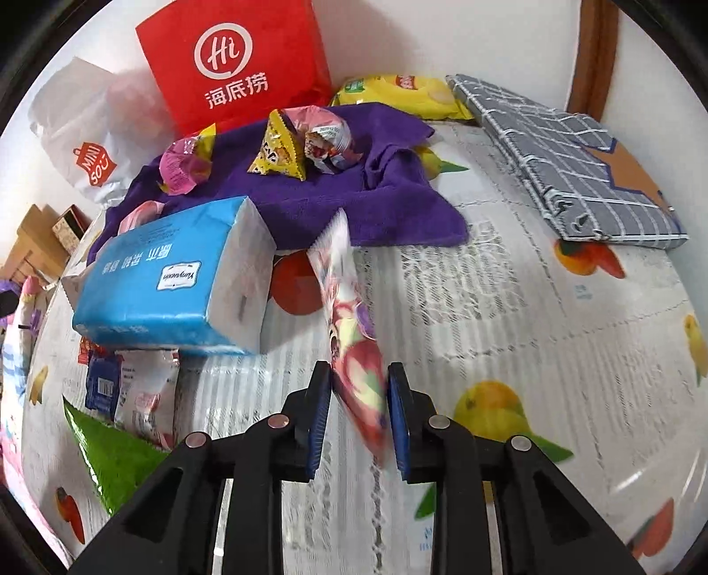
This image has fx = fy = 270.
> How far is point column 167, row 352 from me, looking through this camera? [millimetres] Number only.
138
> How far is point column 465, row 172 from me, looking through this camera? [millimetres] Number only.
218
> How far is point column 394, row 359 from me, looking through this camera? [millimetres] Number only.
141
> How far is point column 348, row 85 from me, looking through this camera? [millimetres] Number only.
282
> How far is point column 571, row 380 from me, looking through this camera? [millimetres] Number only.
116
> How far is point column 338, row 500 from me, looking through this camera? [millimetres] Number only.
103
